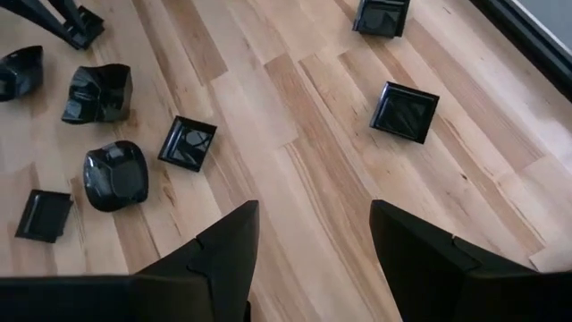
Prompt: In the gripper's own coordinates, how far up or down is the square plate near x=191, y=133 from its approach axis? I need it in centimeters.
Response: Move the gripper 4 centimeters down.

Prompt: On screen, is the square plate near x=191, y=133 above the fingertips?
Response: Yes.

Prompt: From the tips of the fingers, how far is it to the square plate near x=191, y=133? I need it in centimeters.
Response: The square plate near x=191, y=133 is 30 centimeters away.

